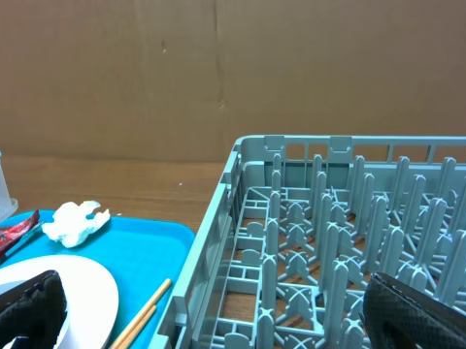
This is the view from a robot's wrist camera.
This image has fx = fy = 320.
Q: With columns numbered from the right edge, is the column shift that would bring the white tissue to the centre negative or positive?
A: negative
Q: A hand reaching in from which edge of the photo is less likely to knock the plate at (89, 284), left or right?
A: right
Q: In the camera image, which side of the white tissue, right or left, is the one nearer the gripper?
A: right
